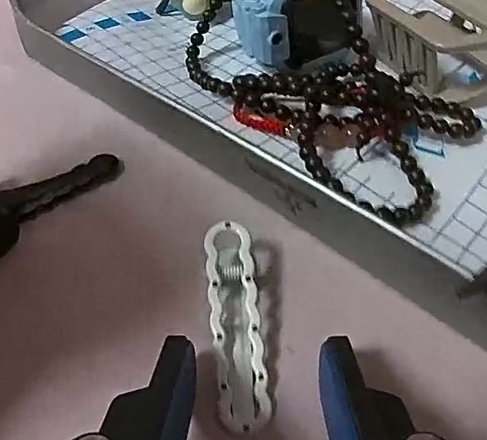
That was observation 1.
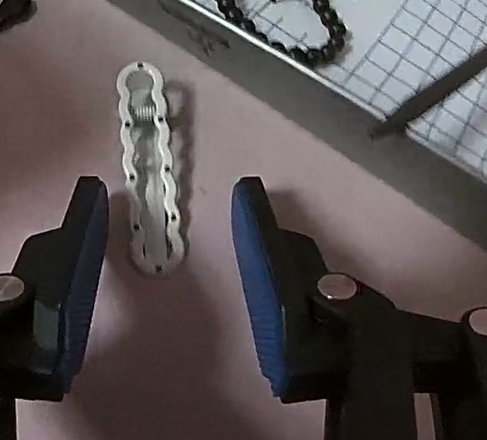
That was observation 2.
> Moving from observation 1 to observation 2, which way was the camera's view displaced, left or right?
right
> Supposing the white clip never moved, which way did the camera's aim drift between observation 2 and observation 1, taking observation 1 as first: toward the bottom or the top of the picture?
the bottom
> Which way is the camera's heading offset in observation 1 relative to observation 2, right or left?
left
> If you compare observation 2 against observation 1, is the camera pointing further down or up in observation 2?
down
